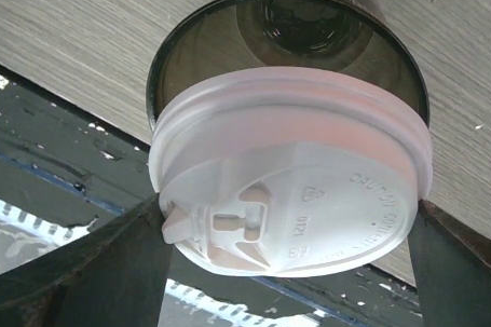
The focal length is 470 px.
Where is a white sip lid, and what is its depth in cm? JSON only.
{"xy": [291, 164], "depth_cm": 11.4}
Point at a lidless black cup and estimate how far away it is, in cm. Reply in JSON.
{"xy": [295, 16], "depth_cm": 14.8}
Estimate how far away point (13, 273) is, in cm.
8.2
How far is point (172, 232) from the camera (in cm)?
13.0
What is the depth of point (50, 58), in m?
0.25
